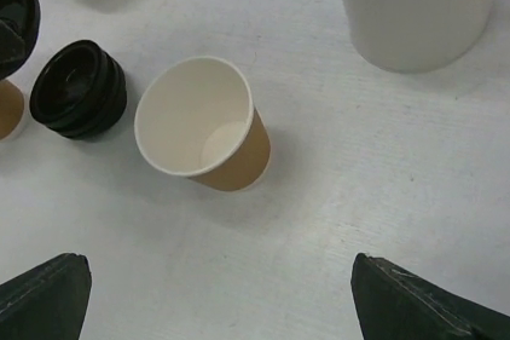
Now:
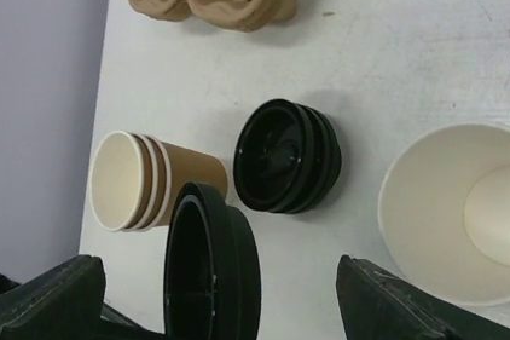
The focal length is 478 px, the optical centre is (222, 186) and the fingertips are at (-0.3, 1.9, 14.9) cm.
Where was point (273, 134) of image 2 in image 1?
[77, 71]
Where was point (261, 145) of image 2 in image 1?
[65, 77]
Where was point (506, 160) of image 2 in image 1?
[234, 111]
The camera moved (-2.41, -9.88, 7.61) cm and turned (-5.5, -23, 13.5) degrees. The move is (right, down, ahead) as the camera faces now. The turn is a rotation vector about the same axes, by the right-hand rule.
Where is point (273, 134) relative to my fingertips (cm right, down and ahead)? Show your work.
In image 1: (77, 71)
Lens distortion: small
Corrected for the turn = (77, 71) rotated by (5.5, 23, -13.5) degrees = (243, 42)
Disparity in y = 42 − 134 = -92 px
Pixels from centre = 42 − 186 = -144 px
Depth = (focal length × move down − pixels from centre × move ahead) / disparity = (478 × (-9.88) − (-144) × 7.61) / (-92) = (-4722.64 − (-1095.84)) / (-92) = -3626.8 / (-92) = 39.4 cm
Right of the camera = (x − centre x) × depth / focal length = (273 − 222) × 39.4 / 478 = 4.2 cm
Down from the camera = (y − centre y) × depth / focal length = (134 − 186) × 39.4 / 478 = -4.3 cm
From the fingertips = (right, down, depth) − fingertips = (4.2, -4.3, 39.4) − (-0.3, 1.9, 14.9) = (4.5, -6.2, 24.5) cm
Would closing now pinch that exact spot? no
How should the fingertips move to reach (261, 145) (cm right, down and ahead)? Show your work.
In image 1: (65, 77)
Lens distortion: small
Corrected for the turn = (65, 77) rotated by (5.5, 23, -13.5) degrees = (234, 52)
Disparity in y = 52 − 145 = -93 px
Pixels from centre = 52 − 186 = -134 px
Depth = (focal length × move down − pixels from centre × move ahead) / disparity = (478 × (-9.88) − (-134) × 7.61) / (-93) = (-4722.64 − (-1019.74)) / (-93) = -3702.9 / (-93) = 39.8 cm
Right of the camera = (x − centre x) × depth / focal length = (261 − 222) × 39.8 / 478 = 3.2 cm
Down from the camera = (y − centre y) × depth / focal length = (145 − 186) × 39.8 / 478 = -3.4 cm
From the fingertips = (right, down, depth) − fingertips = (3.2, -3.4, 39.8) − (-0.3, 1.9, 14.9) = (3.5, -5.3, 24.9) cm
Would closing now pinch that exact spot? no
